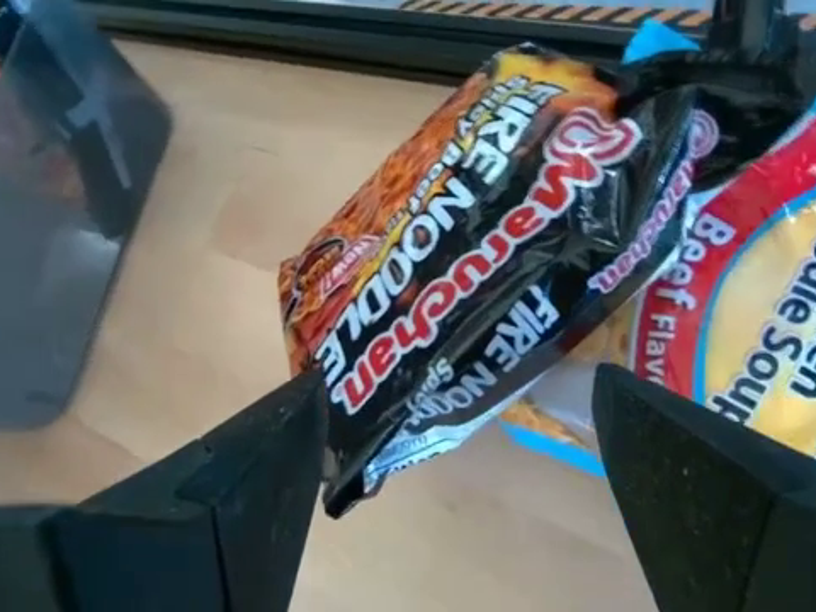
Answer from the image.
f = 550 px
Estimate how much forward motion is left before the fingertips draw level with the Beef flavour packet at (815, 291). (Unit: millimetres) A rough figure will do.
25 millimeters

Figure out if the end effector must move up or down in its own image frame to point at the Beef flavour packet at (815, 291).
Up

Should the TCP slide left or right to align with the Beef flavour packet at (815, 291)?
Right

